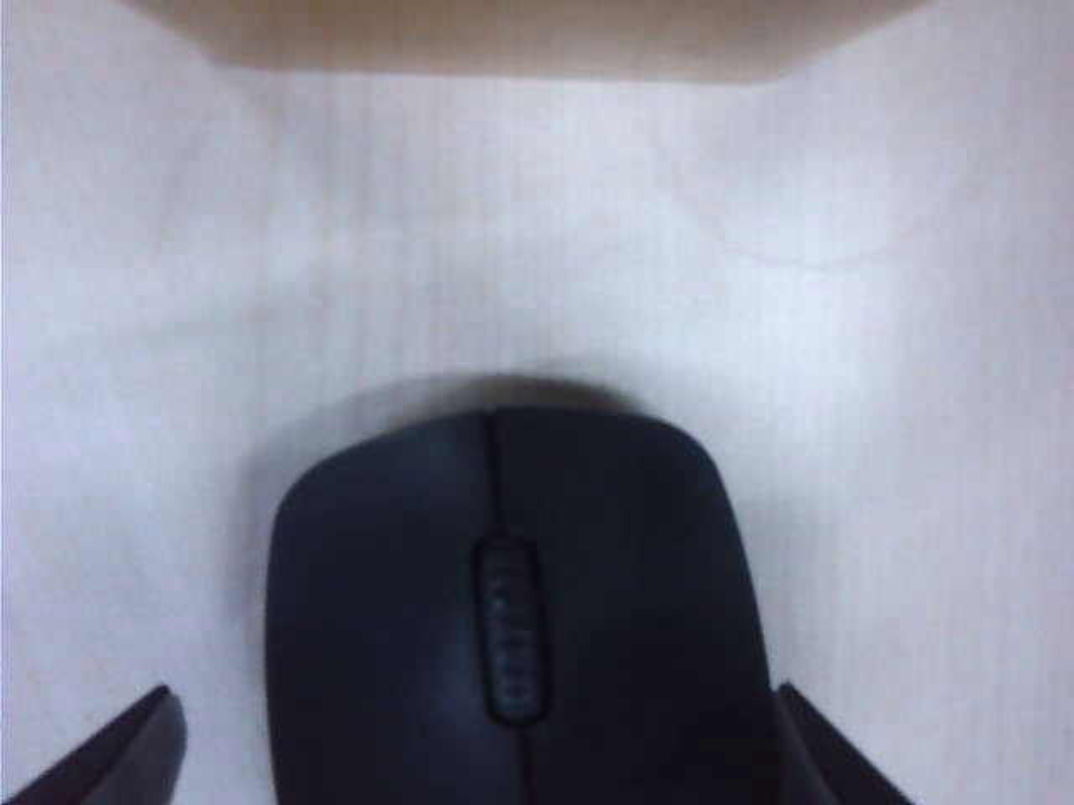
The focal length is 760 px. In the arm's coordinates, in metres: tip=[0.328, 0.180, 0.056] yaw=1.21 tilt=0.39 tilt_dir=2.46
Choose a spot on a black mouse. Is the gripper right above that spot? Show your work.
Black mouse: pixel (490, 675)
Spot straight below the gripper: (475, 696)
Gap right in the image ≈ 0.002 m
Gap up in the image ≈ 0.007 m
Image right, in the arm's axes = (cos(yaw), sin(yaw)) = (cos(1.21), sin(1.21)) = (0.353, 0.936)
Image up, in the arm's axes = (-sin(yaw), cos(yaw)) = (-0.936, 0.353)
Move = gap right * image right + gap up * image up = 0.002 * (0.353, 0.936) + 0.007 * (-0.936, 0.353) = (-0.006, 0.004) m
Goal = tip + move = (0.328, 0.180) + (-0.006, 0.004) = (0.322, 0.184) m
Distance to move = sqrt((-0.006)^2 + 0.004^2) = 0.007 m
Lined up (within 0.02 m)? 0.007 < 0.02, so yes
